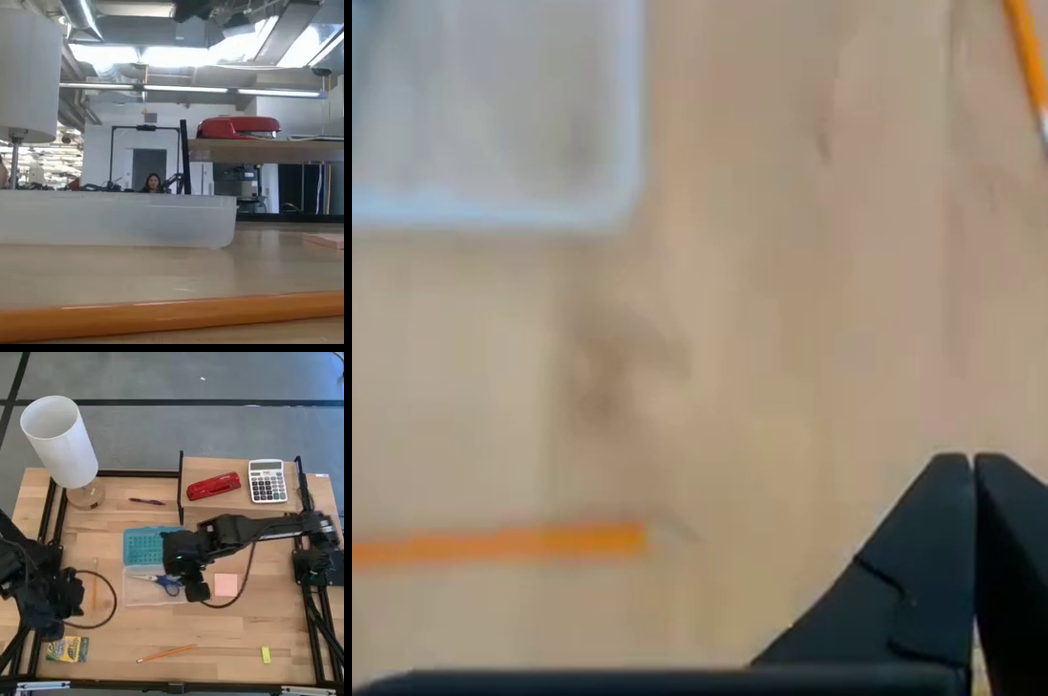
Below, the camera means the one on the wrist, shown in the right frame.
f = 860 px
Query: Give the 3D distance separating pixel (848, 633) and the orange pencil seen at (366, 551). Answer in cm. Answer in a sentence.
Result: A straight line from pixel (848, 633) to the orange pencil seen at (366, 551) would be 27.0 centimeters long.
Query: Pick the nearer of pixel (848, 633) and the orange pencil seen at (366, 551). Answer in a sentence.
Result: In the depth comparison of pixel (848, 633) and the orange pencil seen at (366, 551), the closer one is pixel (848, 633).
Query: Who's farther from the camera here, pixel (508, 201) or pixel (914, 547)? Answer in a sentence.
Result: Seen from the camera, of pixel (508, 201) and pixel (914, 547) the further one is pixel (508, 201).
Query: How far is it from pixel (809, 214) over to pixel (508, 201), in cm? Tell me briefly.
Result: Between pixel (809, 214) and pixel (508, 201), the distance is 10.6 centimeters.
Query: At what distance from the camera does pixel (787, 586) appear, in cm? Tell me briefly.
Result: Pixel (787, 586) has a depth from the camera of 30.4 centimeters.
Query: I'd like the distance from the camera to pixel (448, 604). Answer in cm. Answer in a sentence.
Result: Seen from the camera, pixel (448, 604) lies at a depth of 30.1 centimeters.
